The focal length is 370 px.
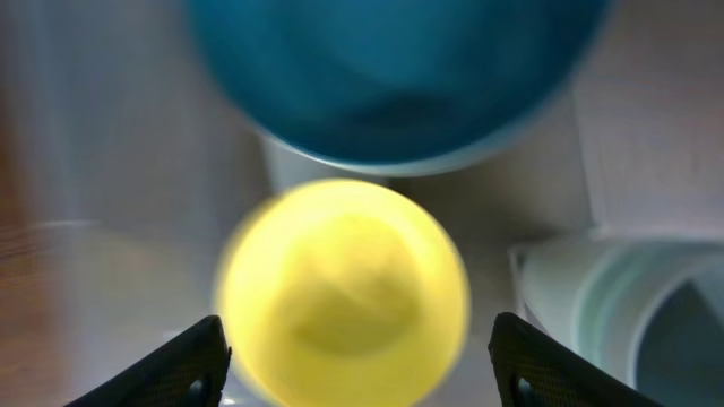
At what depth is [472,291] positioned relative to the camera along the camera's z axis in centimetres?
25.2

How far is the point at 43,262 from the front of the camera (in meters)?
0.260

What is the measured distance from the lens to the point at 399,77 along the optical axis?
8.96 inches

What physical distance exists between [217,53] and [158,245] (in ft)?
0.471

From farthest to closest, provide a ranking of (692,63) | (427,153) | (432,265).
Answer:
(692,63) → (432,265) → (427,153)

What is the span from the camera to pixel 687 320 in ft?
0.457

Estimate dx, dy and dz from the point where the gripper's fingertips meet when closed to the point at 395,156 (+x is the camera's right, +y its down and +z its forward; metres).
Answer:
(0.017, -0.058, 0.086)

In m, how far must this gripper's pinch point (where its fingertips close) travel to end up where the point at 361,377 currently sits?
0.128

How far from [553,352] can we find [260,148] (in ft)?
0.735

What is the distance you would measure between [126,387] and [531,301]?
0.736 feet

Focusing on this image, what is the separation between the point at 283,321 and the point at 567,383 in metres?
0.174

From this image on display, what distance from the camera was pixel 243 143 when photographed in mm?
255

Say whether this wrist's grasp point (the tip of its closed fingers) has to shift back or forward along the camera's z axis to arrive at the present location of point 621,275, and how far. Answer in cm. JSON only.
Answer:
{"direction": "forward", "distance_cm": 4.8}

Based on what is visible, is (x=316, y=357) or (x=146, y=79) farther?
(x=146, y=79)

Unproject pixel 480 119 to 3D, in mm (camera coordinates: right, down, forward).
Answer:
(64, -47, 200)

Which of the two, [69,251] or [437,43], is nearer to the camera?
[437,43]

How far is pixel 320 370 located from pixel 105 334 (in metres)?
0.168

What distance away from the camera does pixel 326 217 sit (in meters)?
0.215

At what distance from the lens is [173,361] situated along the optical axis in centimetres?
7.0

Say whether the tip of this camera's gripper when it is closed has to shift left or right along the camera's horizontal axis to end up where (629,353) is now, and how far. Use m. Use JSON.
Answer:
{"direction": "right", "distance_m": 0.096}

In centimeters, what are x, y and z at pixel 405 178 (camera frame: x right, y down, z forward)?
(2.9, -1.8, 25.2)

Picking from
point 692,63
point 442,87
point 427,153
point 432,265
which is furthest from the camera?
point 692,63

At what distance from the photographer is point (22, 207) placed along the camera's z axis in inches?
10.23

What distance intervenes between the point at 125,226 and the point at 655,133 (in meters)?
0.373

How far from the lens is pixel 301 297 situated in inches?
8.68

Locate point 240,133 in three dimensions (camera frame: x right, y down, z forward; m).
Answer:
(-0.085, -0.049, 0.255)

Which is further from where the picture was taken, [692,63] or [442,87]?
[692,63]
